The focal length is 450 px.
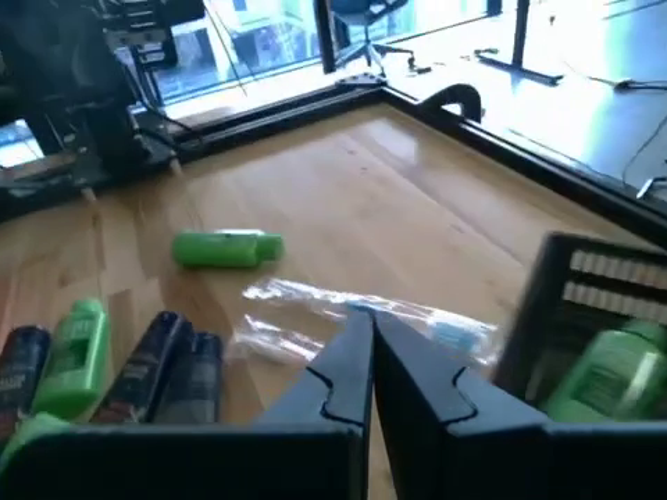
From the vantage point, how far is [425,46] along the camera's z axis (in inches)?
140.38

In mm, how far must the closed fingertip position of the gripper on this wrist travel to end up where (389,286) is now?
248

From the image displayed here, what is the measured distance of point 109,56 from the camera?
1.241 ft

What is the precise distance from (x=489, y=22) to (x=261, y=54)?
190.5cm

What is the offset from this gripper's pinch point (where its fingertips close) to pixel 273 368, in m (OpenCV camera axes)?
(-0.052, 0.062, 0.198)

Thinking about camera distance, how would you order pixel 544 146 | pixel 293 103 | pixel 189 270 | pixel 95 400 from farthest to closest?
1. pixel 544 146
2. pixel 293 103
3. pixel 189 270
4. pixel 95 400

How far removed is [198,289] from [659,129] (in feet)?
8.26

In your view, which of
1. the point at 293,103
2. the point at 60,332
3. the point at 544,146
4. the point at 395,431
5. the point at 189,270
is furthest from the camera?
the point at 544,146

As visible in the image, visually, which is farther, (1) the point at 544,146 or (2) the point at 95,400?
(1) the point at 544,146

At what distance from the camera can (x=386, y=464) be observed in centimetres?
24.5

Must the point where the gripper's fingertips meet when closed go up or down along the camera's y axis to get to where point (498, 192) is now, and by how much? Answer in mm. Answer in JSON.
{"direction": "up", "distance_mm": 75}

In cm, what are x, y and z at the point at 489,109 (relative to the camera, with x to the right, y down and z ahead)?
(92.3, -83.3, 265.0)

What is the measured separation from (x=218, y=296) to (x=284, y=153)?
25.9 centimetres

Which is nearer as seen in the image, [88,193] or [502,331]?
[502,331]

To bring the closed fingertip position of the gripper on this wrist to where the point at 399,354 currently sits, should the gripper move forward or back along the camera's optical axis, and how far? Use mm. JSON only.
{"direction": "back", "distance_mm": 29}

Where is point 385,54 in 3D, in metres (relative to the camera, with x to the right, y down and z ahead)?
(0.402, -1.505, 3.461)

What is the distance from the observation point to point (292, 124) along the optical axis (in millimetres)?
629

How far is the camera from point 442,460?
0.192 feet

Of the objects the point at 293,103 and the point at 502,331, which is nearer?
the point at 502,331

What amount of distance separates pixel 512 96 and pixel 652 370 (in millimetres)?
2851

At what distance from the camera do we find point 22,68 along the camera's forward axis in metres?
0.35

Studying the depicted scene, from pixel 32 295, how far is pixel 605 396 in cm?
45.1

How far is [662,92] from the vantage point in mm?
2480

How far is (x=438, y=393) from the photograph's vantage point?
0.216 feet

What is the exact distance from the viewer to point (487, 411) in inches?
2.39

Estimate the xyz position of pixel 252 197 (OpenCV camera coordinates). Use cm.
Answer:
(-8.9, -5.7, 49.3)

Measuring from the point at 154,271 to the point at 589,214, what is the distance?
0.39m
